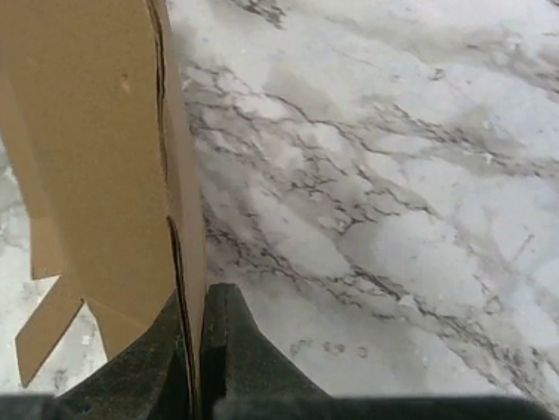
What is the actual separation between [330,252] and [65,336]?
6.84 inches

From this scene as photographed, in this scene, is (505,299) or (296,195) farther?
(296,195)

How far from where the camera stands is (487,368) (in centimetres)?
30.7

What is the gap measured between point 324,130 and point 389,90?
0.147 feet

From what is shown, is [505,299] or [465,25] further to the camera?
[465,25]

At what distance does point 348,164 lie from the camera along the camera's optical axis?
34.7cm

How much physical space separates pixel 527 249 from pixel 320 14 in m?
0.188

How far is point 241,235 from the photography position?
0.349m

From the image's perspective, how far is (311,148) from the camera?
354 millimetres

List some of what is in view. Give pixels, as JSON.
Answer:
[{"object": "sheet", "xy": [76, 85]}]

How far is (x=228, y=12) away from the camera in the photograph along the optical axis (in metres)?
0.388

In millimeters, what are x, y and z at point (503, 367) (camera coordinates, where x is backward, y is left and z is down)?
(-306, -114, 81)

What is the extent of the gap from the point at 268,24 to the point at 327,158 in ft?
0.332

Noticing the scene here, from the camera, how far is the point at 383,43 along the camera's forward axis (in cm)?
36.1

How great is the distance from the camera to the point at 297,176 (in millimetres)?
351

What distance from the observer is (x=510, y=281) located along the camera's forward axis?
315 mm

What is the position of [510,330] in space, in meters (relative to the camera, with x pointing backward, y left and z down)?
(-0.310, -0.119, 0.062)

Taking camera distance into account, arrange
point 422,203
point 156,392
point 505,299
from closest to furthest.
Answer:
point 156,392 → point 505,299 → point 422,203
